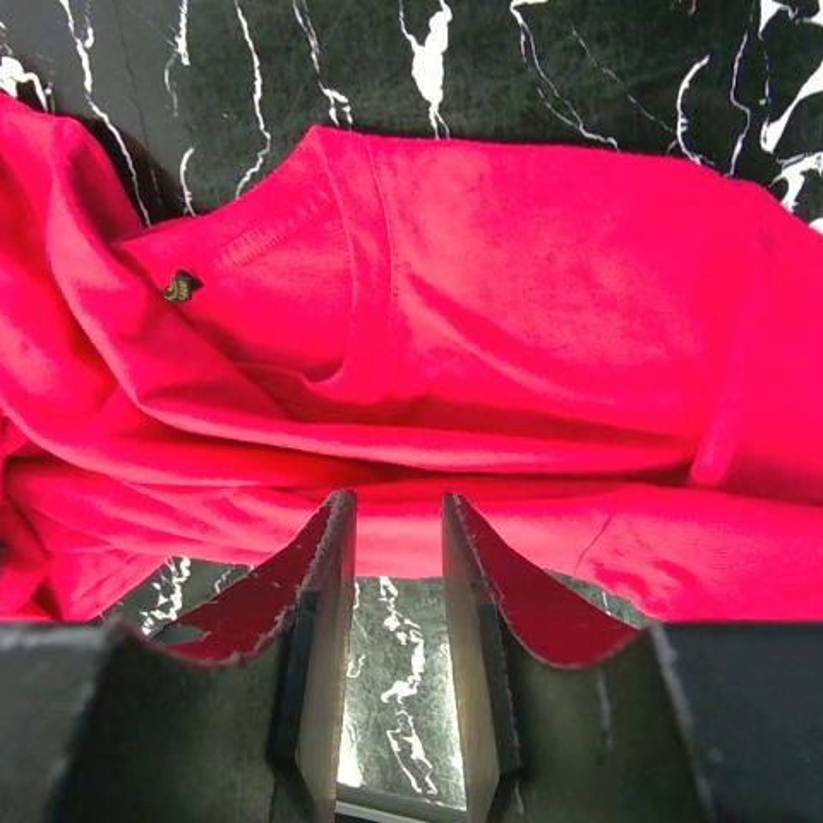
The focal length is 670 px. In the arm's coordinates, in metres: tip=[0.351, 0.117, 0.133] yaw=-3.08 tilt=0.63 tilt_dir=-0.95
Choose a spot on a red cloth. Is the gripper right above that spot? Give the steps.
Red cloth: pixel (678, 393)
Going straight down, the gripper lands at: (510, 373)
Error right in the image ≈ 0.059 m
Error up in the image ≈ -0.003 m
Image right, in the arm's axes = (cos(yaw), sin(yaw)) = (cos(-3.08), sin(-3.08)) = (-0.998, -0.062)
Image up, in the arm's axes = (-sin(yaw), cos(yaw)) = (0.062, -0.998)
Move = error right × image right + error up × image up = 0.059 × (-0.998, -0.062) + (-0.003) × (0.062, -0.998) = (-0.059, -0.001) m
Target = tip + move = (0.351, 0.117) + (-0.059, -0.001) = (0.292, 0.116) m
Distance to move = √((-0.059)² + (-0.001)²) = 0.059 m
Lined up (within 0.02 m)? 0.059 ≥ 0.02, so no
